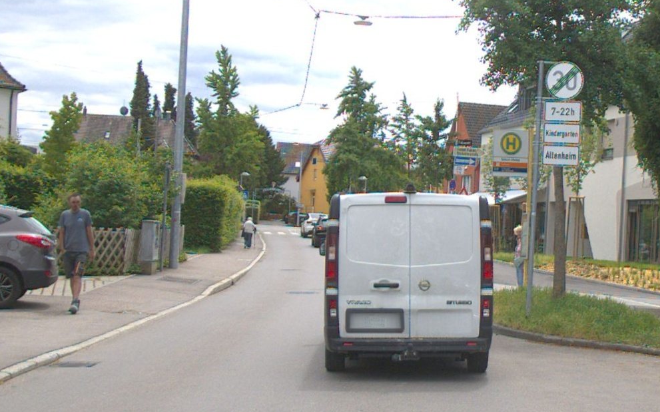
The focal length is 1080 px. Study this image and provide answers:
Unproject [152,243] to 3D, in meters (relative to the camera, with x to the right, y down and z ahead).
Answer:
(-4.44, 0.91, 27.76)

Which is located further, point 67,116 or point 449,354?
point 67,116

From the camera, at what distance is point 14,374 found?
11.4 m

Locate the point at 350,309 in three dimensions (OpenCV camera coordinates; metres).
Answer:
(0.21, 1.01, 11.09)

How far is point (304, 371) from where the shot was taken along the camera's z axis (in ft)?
39.5

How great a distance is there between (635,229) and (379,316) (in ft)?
122

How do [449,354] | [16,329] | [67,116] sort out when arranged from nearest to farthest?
[449,354]
[16,329]
[67,116]

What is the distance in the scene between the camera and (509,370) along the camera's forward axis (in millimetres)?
12218

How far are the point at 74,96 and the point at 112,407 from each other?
25819 mm

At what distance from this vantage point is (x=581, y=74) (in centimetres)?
1690

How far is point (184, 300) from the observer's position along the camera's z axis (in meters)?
23.1

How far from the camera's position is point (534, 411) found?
30.6 ft

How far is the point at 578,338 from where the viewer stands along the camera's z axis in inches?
591

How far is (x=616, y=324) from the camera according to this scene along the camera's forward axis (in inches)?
606

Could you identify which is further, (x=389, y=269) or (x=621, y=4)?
(x=621, y=4)

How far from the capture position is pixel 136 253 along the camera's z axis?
28023 millimetres

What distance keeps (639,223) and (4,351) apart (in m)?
36.4

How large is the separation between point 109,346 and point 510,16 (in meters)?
8.00

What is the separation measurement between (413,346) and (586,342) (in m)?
4.82

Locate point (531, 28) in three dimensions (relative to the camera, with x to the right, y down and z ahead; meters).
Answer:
(3.39, -2.86, 17.96)

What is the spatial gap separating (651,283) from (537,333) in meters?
22.0

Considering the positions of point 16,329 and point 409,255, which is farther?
point 16,329

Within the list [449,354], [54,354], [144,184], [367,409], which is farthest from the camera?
[144,184]
